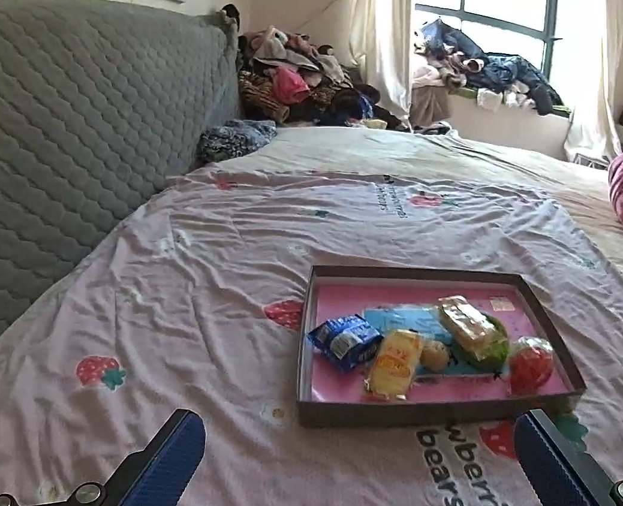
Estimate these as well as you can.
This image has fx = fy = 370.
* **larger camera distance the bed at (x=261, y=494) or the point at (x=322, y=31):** the point at (x=322, y=31)
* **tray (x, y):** (x=438, y=411)
